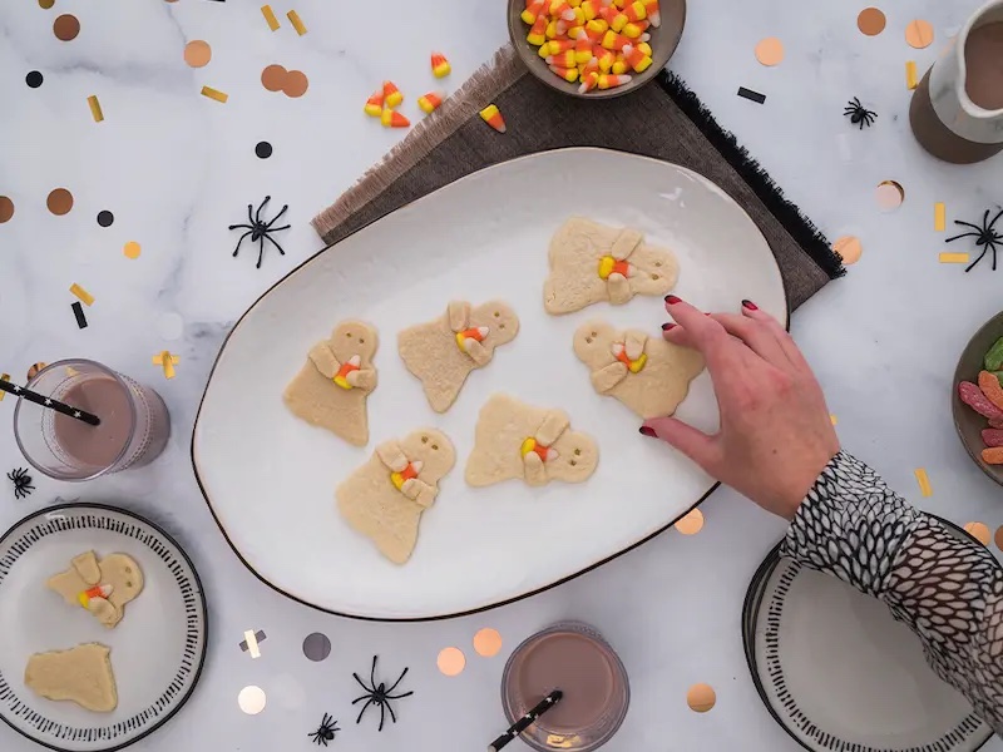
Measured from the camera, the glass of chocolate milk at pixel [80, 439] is 86.3 cm away.
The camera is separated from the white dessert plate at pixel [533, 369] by 86.6 cm.
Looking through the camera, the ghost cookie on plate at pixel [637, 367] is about 84.8 cm away.
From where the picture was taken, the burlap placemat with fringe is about 87.2 cm away.
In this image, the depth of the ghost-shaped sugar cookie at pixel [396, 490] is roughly 86.2 cm.
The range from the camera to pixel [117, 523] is 87.3 cm.
